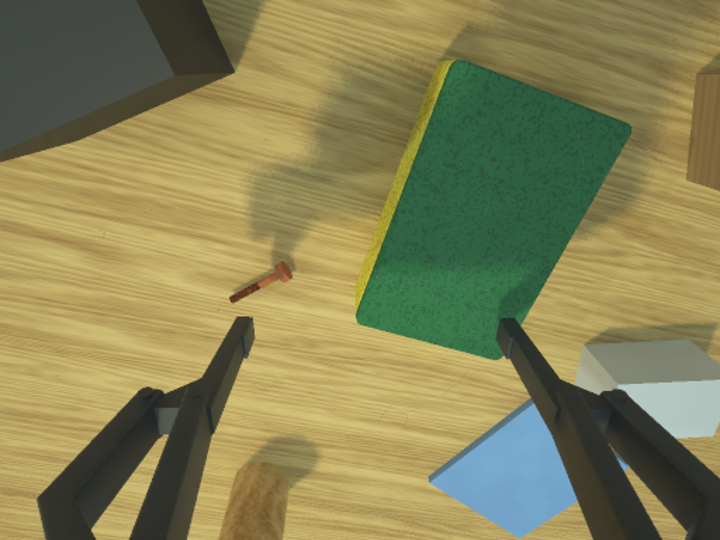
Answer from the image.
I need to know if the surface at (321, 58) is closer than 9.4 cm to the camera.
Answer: nope
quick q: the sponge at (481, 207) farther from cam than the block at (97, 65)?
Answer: yep
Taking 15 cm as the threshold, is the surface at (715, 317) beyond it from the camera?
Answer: yep
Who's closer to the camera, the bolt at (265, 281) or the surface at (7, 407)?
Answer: bolt at (265, 281)
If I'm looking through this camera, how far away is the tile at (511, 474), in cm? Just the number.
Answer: 27.1
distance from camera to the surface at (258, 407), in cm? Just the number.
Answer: 24.6
